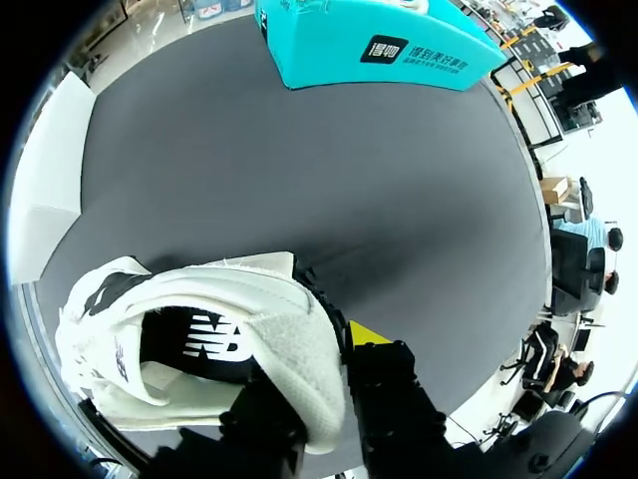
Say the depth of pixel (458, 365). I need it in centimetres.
29.6
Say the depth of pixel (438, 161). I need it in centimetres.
28.1
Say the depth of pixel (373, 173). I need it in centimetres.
25.3
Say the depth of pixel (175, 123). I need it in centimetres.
18.9
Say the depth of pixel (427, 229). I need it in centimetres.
27.2
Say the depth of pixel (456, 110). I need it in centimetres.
30.1
